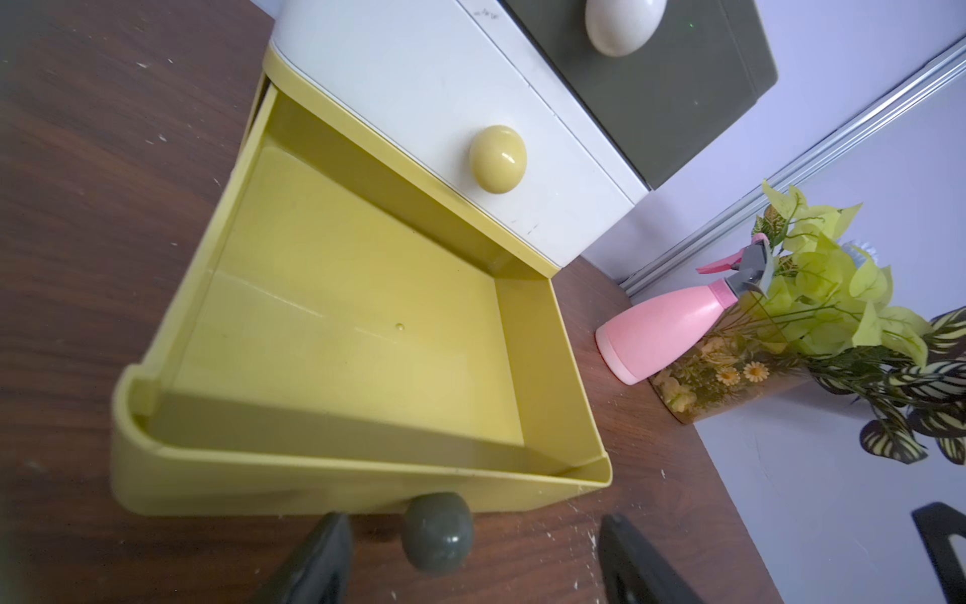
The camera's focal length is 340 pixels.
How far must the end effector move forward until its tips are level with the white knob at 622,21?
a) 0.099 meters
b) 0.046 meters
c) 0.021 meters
a)
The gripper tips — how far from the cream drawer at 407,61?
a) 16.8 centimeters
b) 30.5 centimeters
a)
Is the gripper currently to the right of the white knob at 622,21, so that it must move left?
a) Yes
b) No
b)
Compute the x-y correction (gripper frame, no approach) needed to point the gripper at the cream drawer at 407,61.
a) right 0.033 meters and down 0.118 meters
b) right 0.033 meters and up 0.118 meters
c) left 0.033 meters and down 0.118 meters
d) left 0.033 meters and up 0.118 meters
d)
